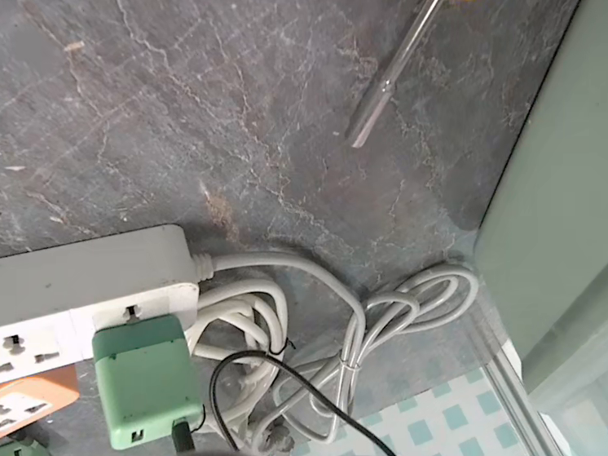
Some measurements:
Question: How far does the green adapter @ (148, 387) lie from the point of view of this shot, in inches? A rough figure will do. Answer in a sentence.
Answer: The depth of the green adapter @ (148, 387) is 9 inches.

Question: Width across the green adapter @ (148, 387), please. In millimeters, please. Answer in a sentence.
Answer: The real-world width of the green adapter @ (148, 387) is close to 41 millimeters.

